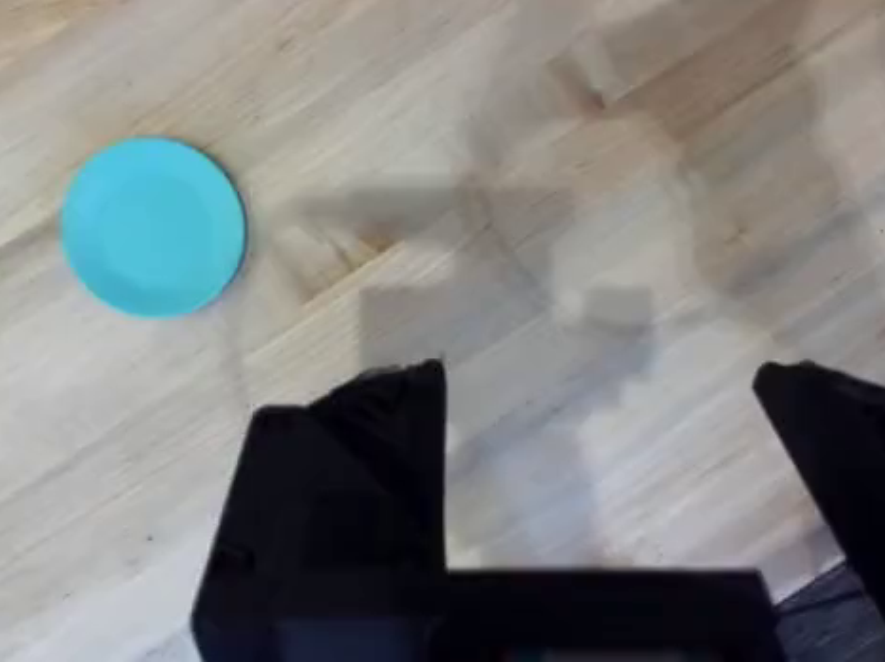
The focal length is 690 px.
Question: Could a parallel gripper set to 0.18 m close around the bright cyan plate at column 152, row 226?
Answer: Yep.

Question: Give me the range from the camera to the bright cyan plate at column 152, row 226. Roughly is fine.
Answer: 0.45 m.

